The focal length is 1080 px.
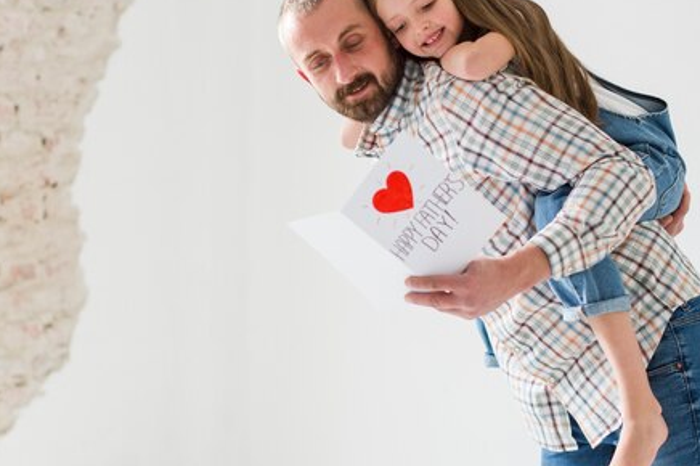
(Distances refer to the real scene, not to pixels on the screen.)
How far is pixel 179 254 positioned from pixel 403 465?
893mm

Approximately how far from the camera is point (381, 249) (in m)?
1.50

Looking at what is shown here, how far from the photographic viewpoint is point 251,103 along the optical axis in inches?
125

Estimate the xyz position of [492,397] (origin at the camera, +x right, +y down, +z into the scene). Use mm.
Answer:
(341, 396, 2623)

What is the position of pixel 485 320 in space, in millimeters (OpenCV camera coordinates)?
(202, 131, 1629)

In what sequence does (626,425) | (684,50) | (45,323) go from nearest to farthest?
1. (626,425)
2. (684,50)
3. (45,323)

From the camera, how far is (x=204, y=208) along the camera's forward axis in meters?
3.19

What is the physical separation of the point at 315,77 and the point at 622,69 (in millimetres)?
999

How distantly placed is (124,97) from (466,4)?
1621mm

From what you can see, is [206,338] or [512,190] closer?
[512,190]

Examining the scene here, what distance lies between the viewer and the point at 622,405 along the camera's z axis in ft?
4.64

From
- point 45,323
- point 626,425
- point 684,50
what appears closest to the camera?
point 626,425

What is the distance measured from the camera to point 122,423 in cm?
303

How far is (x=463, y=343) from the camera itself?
2685mm

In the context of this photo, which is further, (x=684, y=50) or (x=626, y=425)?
(x=684, y=50)

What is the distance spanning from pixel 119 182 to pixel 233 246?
1.40 ft

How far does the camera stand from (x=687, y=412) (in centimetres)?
147

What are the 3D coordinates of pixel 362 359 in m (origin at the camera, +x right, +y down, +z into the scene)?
(0.03, 0.34, 2.95)

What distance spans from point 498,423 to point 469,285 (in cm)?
132

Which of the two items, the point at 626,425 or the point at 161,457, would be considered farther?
the point at 161,457

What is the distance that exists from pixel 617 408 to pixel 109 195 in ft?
5.98

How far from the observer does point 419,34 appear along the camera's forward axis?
153 cm

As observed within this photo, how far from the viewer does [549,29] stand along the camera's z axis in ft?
5.18
